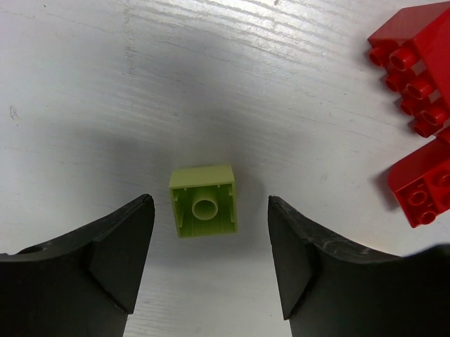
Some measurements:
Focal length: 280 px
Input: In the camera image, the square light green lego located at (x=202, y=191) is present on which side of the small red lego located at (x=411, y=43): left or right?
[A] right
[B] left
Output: B
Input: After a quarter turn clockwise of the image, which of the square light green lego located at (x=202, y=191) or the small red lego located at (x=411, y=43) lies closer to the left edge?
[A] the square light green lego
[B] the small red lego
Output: A
